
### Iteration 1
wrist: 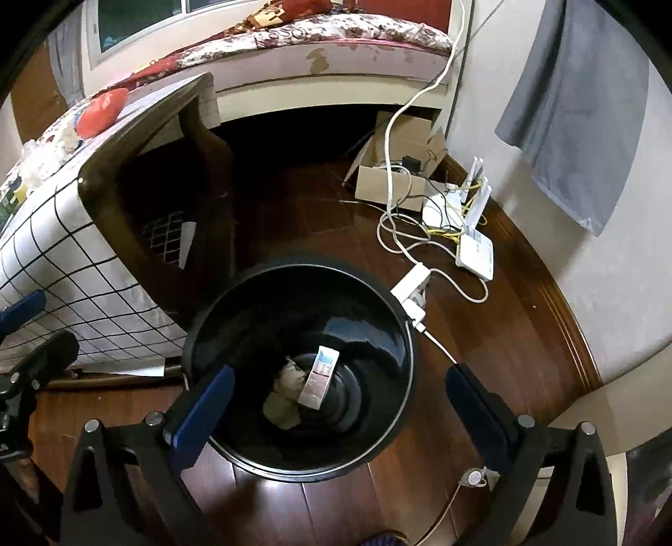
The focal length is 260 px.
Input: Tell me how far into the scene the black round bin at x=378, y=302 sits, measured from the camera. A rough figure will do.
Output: About 28 centimetres
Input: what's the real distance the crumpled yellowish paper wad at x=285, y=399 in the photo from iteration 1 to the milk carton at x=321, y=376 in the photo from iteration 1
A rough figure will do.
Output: About 8 centimetres
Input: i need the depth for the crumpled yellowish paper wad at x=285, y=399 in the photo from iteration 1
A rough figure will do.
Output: About 41 centimetres

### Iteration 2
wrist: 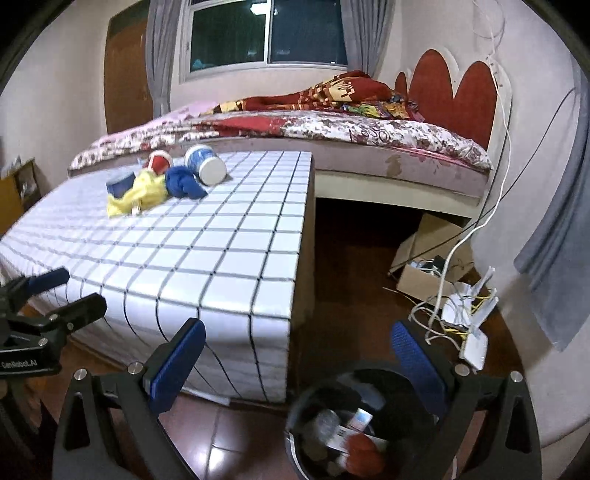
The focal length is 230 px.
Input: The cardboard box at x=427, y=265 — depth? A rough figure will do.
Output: About 81 centimetres
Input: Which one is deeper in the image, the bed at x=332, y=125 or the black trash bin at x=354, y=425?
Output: The bed
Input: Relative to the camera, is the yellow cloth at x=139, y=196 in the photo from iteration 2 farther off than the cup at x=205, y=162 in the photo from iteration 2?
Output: No
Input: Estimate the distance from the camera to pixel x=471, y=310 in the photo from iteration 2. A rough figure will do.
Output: About 66 centimetres
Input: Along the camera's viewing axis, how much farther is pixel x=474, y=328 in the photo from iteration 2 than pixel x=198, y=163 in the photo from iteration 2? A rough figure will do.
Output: About 20 centimetres
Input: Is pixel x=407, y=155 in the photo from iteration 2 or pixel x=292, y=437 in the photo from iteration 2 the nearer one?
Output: Pixel x=292, y=437 in the photo from iteration 2
